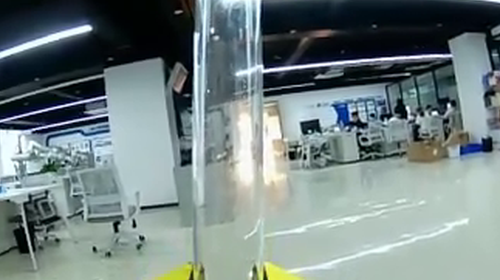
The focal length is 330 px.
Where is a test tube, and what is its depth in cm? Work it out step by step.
Location: (228, 93)
Opposite edges: (194, 205), (262, 205)
Size in pixels = 262 − 194 = 68 px
True size ≈ 2.0 cm
Distance from the camera = focal length × true size ÷ size in pixels = 330 × 2.0 ÷ 68 = 9.7 cm
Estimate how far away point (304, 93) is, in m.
5.585
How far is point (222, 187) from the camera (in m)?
0.096
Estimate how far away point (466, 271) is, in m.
1.610
